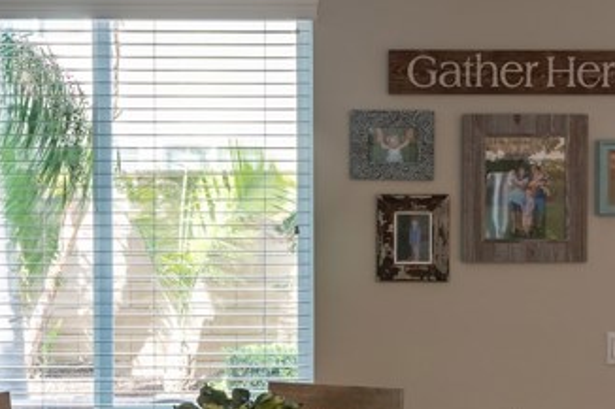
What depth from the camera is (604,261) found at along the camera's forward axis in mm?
3363

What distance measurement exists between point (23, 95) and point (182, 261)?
0.76m

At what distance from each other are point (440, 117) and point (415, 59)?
8.2 inches

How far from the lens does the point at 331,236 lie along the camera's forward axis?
3.41 m

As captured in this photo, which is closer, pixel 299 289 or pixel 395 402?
pixel 395 402

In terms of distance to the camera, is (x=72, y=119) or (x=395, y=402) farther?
(x=72, y=119)

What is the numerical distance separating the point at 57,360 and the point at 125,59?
1.04 meters

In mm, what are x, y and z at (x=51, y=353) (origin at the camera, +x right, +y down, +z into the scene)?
(-854, 501, 3482)

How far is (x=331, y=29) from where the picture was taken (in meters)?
3.46

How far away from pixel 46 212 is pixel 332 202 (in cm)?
96

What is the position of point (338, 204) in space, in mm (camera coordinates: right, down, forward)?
(104, 1, 3418)

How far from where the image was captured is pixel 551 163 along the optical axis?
3.38 metres

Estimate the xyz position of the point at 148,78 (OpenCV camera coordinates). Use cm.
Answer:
(-53, -42, 353)

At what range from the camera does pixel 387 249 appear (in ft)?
11.1

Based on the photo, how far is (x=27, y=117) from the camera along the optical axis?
11.6ft

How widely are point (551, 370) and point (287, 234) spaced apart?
0.99m

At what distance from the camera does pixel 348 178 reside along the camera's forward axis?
135 inches

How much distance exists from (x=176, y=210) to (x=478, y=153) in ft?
3.37

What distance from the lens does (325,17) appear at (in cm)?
347

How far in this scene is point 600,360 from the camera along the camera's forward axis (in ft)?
11.0
